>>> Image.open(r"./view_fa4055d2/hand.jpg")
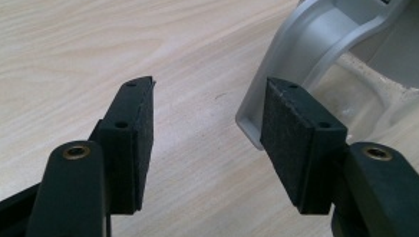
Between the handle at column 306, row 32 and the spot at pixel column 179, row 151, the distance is 9.2 cm.
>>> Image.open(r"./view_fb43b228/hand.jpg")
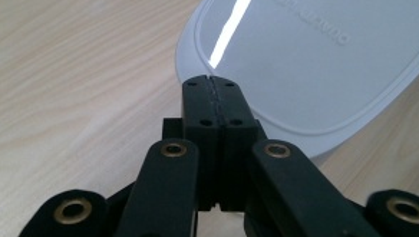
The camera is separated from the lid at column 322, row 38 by 12.8 cm.
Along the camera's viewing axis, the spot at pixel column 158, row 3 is 30.3 cm out.
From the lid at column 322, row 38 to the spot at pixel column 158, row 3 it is 21.6 cm.
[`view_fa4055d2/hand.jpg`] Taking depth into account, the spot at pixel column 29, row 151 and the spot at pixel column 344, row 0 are 16.2 cm apart.
